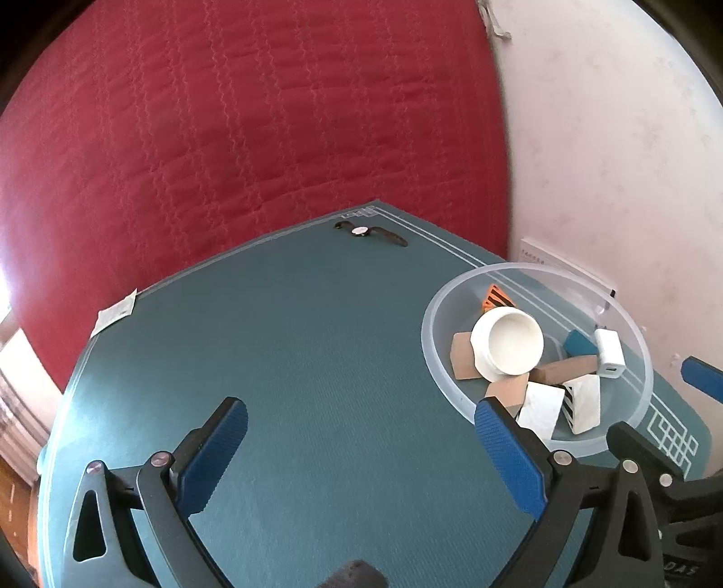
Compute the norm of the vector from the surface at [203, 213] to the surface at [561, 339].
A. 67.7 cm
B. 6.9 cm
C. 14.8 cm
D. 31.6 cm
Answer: A.
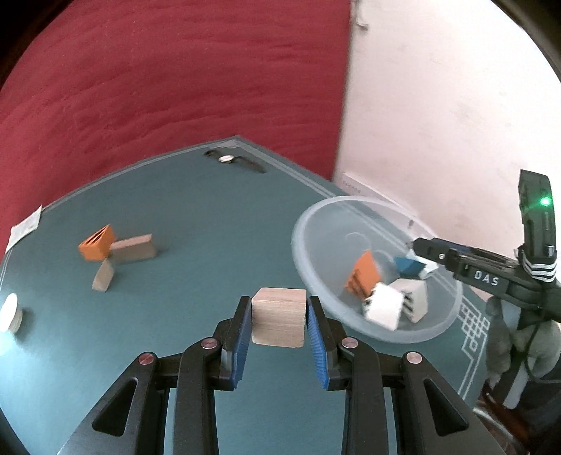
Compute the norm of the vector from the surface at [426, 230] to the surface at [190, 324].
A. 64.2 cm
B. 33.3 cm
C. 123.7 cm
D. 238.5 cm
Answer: B.
